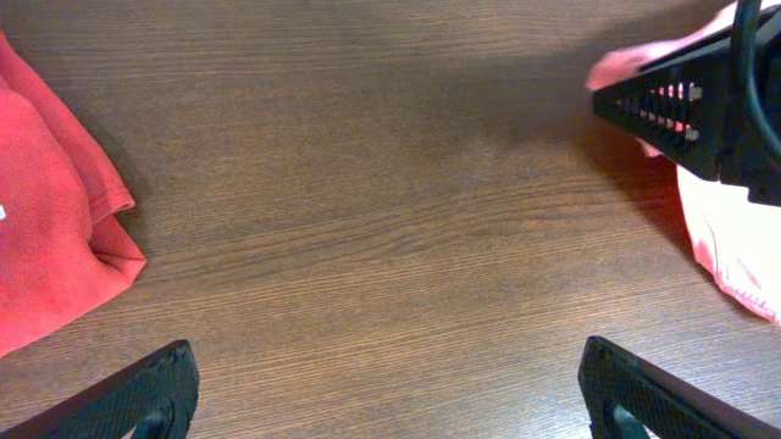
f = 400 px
from the fingertips, is the pink fabric at 734,224 under 40 inches away
=> Yes.
Quick one: lateral offset from the jaws to the red garment at 71,257 in inches? Spell it out.
=> Eight inches left.
